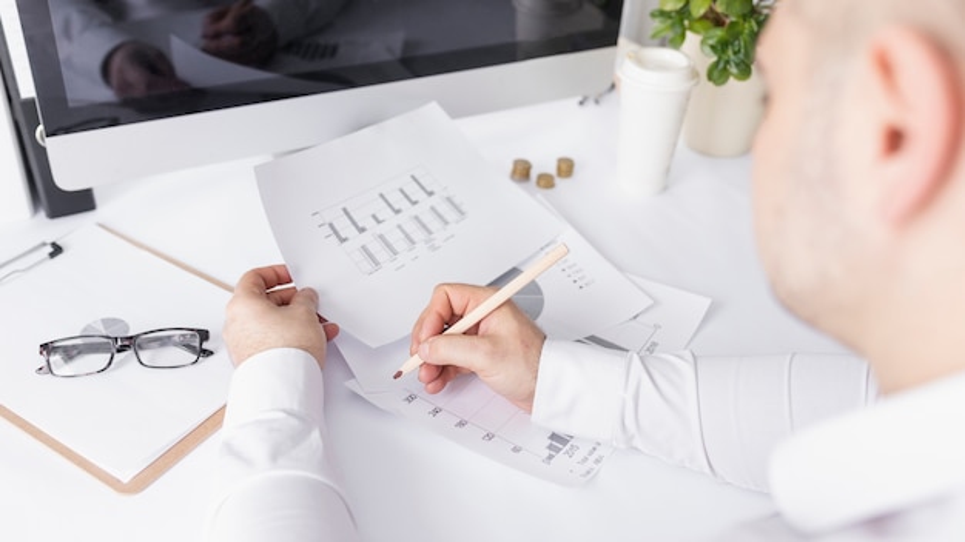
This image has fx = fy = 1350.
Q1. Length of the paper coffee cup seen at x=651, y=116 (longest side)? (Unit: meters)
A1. Around 0.14m, longest side.

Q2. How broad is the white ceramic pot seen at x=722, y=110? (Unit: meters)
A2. The white ceramic pot seen at x=722, y=110: about 0.08m.

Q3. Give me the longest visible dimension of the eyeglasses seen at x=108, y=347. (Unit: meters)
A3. I'd say 0.12m.

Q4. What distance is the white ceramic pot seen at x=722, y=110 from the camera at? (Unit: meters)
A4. The depth is 1.32m.

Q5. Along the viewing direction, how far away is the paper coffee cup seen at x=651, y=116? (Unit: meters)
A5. Roughly 1.23m.

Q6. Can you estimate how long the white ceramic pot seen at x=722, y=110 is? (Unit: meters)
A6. Around 0.12m, longest side.

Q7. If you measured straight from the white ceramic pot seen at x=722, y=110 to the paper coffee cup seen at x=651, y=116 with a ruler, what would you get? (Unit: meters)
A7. Best guess: 0.13m.

